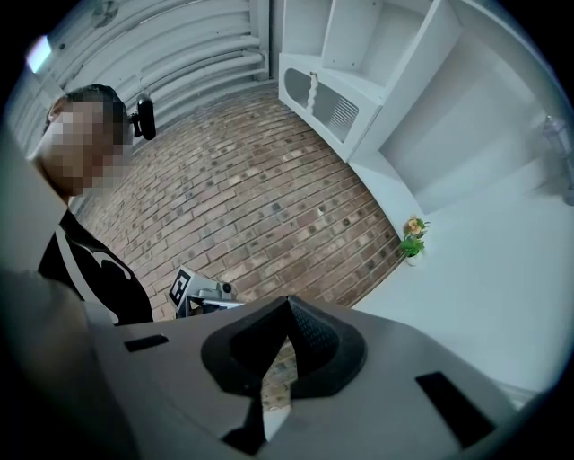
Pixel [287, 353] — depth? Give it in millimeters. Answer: ~472 mm
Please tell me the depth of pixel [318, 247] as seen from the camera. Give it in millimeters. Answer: ~596 mm
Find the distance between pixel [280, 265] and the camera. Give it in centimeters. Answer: ~56.7 cm
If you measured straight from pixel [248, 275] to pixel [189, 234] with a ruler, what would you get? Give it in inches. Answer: ~13.9 in
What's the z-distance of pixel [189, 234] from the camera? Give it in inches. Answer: ~22.4 in
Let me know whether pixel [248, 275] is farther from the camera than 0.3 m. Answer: Yes
